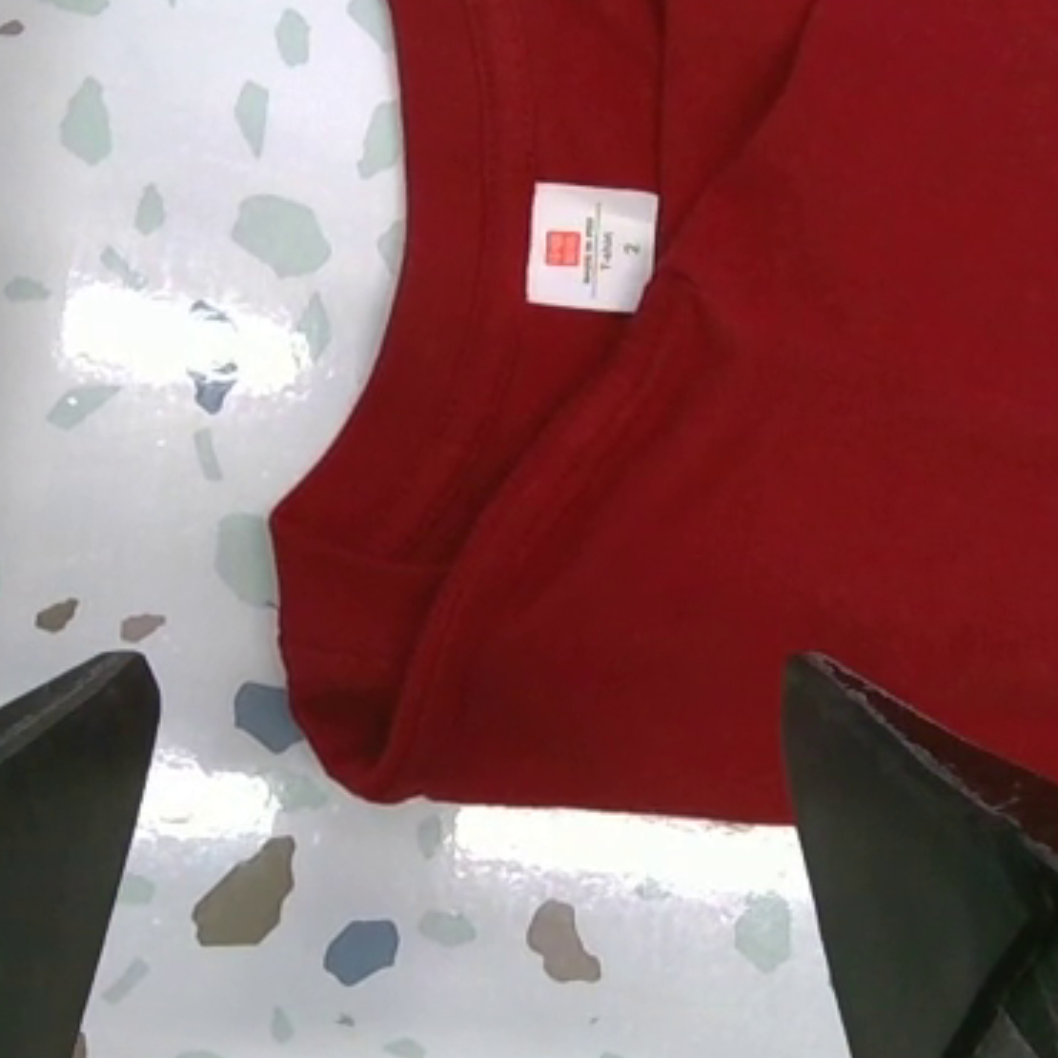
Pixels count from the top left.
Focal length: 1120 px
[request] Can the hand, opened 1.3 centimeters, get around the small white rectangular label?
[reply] no
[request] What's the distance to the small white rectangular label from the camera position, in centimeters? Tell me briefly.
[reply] The small white rectangular label is at a depth of 23.0 centimeters.
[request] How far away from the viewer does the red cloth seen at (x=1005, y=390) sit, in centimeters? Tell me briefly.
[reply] The depth of the red cloth seen at (x=1005, y=390) is 23.4 centimeters.
